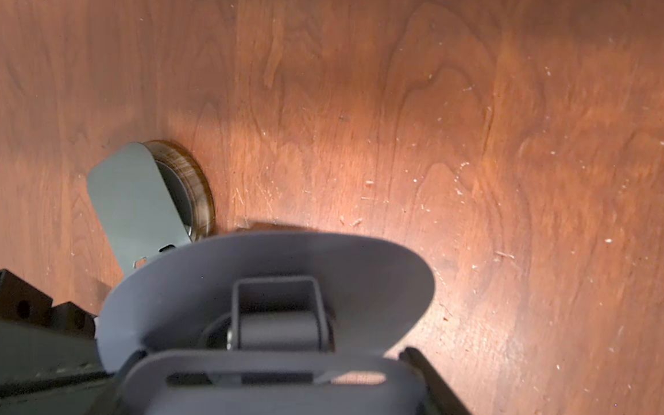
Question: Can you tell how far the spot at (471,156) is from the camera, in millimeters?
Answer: 198

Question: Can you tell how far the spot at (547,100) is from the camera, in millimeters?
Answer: 182

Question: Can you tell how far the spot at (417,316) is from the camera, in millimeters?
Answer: 117

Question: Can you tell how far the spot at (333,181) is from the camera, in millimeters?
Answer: 226

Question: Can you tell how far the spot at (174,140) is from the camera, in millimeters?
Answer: 258

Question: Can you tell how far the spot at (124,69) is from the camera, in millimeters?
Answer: 256

